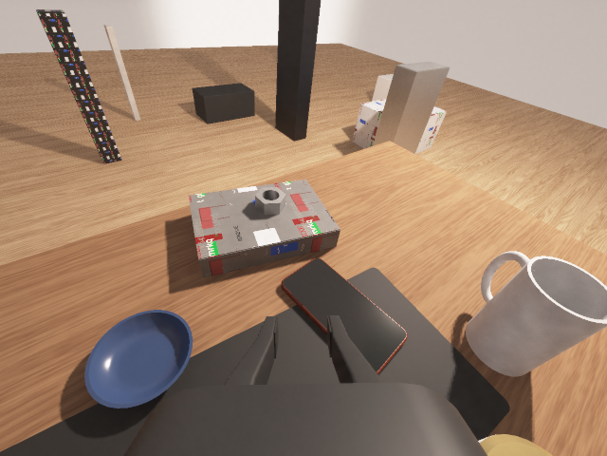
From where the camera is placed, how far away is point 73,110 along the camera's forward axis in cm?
207.5

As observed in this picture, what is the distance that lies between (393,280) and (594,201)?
2.358 m

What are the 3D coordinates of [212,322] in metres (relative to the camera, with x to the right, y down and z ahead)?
(-0.101, 0.105, 0.306)

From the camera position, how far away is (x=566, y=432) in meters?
0.261

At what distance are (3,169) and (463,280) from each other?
2.168 m

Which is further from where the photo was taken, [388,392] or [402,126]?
[402,126]

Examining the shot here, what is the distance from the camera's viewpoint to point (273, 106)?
2.538 meters

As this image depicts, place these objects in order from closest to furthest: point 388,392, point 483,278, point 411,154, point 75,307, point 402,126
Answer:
point 388,392, point 75,307, point 483,278, point 411,154, point 402,126

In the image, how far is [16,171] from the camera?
4.842ft

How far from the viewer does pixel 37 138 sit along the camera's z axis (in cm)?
174.0

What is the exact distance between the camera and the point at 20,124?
1.841 m

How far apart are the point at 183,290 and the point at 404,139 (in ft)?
5.117

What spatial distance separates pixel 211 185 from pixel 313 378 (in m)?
1.440

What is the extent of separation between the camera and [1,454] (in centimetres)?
21.1

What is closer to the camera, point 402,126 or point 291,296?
point 291,296

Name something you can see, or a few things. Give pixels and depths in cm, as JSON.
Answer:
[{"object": "phone", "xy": [353, 308], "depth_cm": 32.6}, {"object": "nut", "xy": [270, 205], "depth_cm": 38.4}, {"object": "mug", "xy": [532, 315], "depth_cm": 24.5}, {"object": "book", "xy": [256, 233], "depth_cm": 36.5}, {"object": "bowl", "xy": [138, 358], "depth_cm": 26.6}]

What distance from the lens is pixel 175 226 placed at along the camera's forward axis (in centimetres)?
40.9

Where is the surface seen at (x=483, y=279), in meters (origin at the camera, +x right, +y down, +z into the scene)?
(0.220, 0.063, 0.338)
